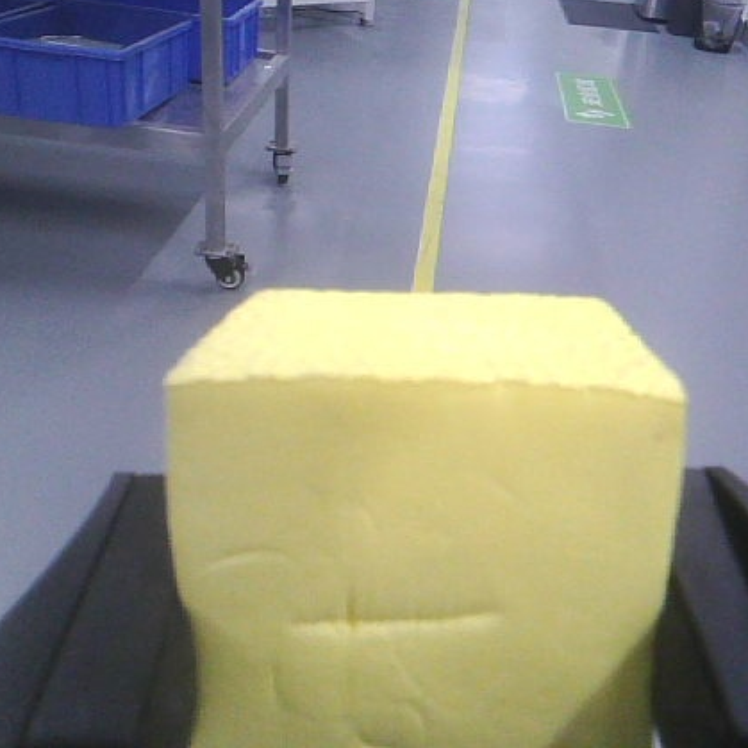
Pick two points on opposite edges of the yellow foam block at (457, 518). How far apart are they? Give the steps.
Physical size ≈ 5.0 cm
Edge pixels: (168, 518), (677, 518)
Apparent size = 677 - 168 = 509 px
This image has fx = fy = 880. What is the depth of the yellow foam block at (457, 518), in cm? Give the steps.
Distance from the camera = focal length · physical size / apparent size = 880 · 5.0 / 509 = 8.6 cm
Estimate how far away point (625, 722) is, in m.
0.092
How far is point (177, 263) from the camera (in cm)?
218.0
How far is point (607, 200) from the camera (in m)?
2.771
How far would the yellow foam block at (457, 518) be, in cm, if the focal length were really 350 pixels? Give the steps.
Distance from the camera = focal length · physical size / apparent size = 350 · 5.0 / 509 = 3.4 cm
